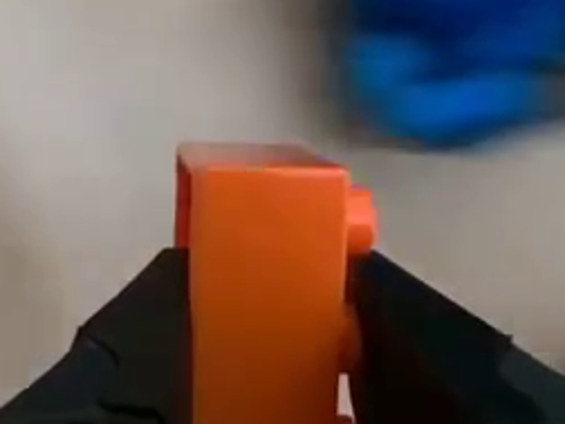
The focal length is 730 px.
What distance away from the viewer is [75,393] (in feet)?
0.204

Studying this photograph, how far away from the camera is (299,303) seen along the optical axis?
89 mm

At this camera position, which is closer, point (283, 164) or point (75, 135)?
point (283, 164)

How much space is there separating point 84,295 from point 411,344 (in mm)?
265

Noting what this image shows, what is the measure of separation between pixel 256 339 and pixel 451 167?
11.96 inches

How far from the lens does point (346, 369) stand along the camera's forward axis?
95mm

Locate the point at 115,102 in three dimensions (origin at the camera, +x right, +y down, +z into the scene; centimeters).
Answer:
(-7.6, -5.0, 32.2)

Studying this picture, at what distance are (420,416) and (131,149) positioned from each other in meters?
0.268

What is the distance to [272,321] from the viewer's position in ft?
0.290

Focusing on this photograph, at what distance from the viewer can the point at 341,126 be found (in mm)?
356

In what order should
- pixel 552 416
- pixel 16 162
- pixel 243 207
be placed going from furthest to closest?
pixel 16 162, pixel 243 207, pixel 552 416

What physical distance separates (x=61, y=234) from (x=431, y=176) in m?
0.183

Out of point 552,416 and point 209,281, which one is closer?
point 552,416

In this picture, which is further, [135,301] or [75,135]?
[75,135]

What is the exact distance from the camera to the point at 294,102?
1.146ft

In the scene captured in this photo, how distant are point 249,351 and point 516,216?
1.067 ft

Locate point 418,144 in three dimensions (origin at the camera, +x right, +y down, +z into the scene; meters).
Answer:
(0.061, -0.031, 0.338)

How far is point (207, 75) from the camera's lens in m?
0.335

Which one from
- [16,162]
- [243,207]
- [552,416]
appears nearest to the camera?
[552,416]

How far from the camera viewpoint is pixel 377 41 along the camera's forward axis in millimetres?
327

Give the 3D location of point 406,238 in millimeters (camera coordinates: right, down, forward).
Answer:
(61, 13, 369)

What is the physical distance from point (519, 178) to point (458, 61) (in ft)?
0.277

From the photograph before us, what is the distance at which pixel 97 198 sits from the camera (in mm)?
321
